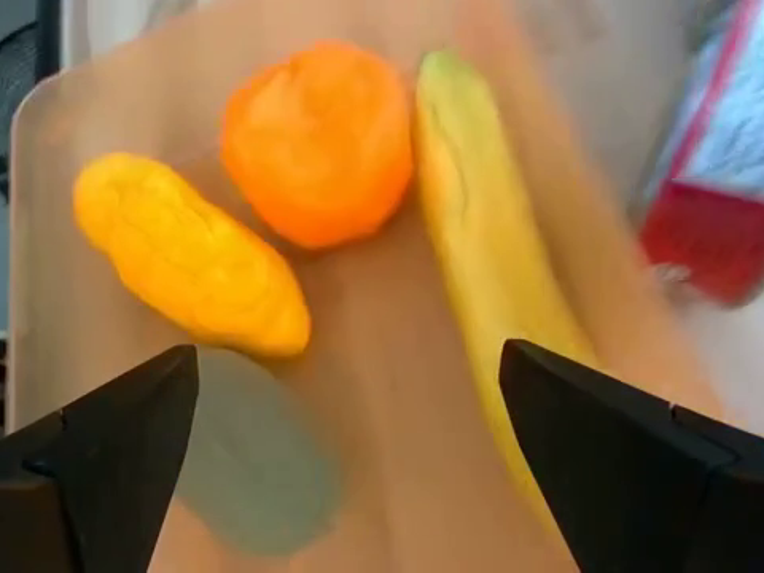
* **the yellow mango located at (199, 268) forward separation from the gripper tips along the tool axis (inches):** 3.0
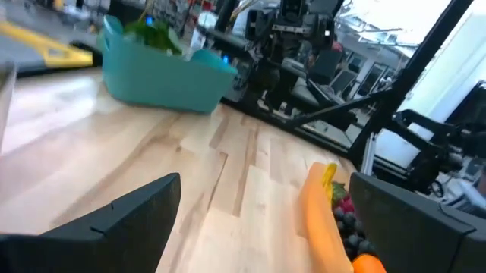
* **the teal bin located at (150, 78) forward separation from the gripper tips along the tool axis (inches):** 14.7
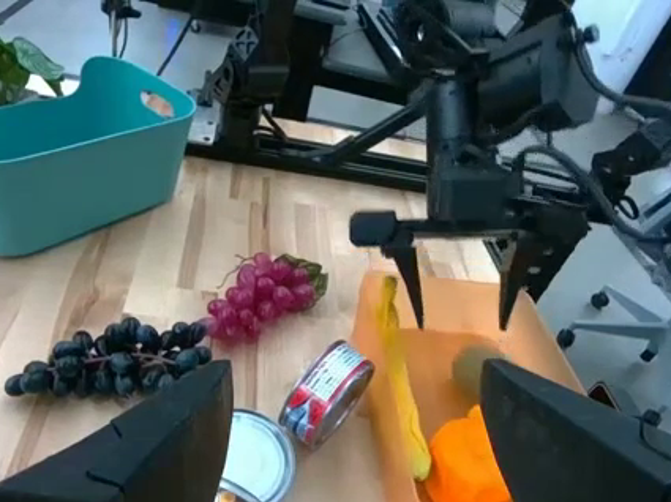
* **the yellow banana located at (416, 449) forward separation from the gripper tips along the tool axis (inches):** 9.0
